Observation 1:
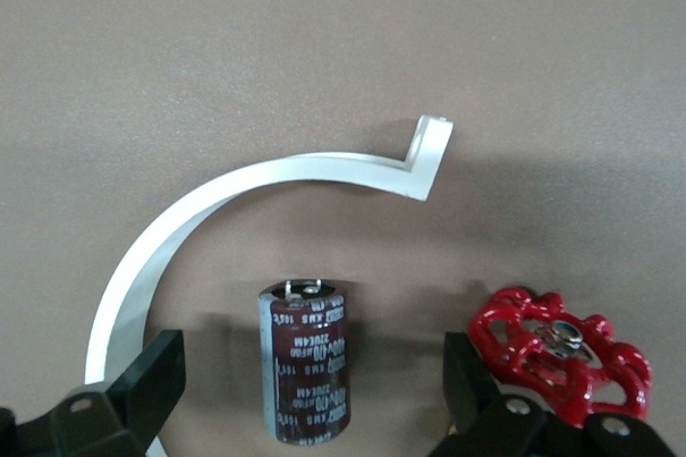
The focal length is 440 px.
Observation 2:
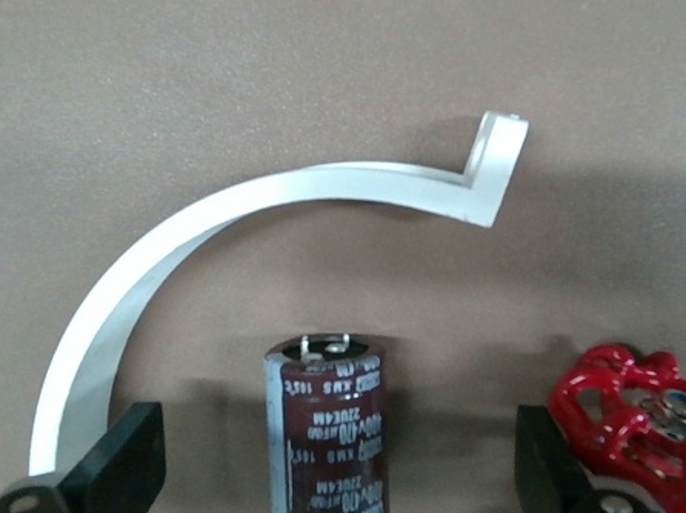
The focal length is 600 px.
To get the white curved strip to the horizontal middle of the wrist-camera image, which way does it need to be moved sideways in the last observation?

right

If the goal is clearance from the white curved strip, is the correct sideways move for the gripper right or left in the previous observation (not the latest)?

right

